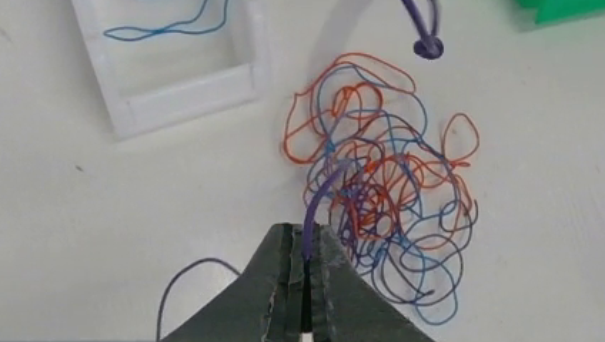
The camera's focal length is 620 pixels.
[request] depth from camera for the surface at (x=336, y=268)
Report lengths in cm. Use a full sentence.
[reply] The distance between the lens and the surface at (x=336, y=268) is 10.7 cm.
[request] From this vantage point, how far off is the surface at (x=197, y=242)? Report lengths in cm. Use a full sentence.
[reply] The distance between the lens and the surface at (x=197, y=242) is 46.4 cm.
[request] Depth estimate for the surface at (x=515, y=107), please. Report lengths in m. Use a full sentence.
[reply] Along the camera's viewing axis, the surface at (x=515, y=107) is 0.541 m out.
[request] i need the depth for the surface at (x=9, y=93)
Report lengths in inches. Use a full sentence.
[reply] The camera sees the surface at (x=9, y=93) at a depth of 18.0 in.
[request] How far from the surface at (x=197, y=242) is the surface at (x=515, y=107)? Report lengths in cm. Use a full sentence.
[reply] The distance of the surface at (x=515, y=107) from the surface at (x=197, y=242) is about 30.1 cm.
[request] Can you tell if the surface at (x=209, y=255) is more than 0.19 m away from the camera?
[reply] yes
